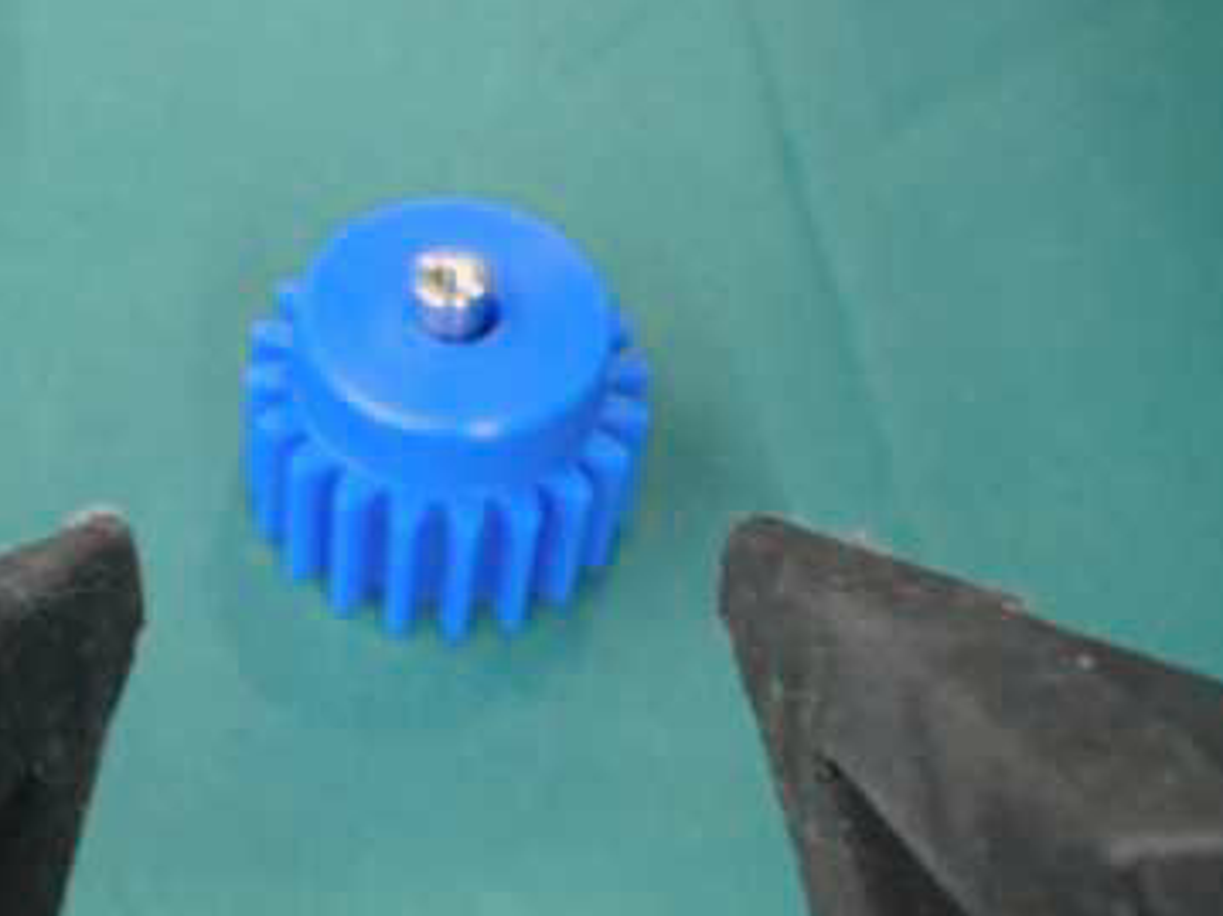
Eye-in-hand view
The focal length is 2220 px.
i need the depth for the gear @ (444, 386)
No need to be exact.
33 centimeters.
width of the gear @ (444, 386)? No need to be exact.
6 centimeters.
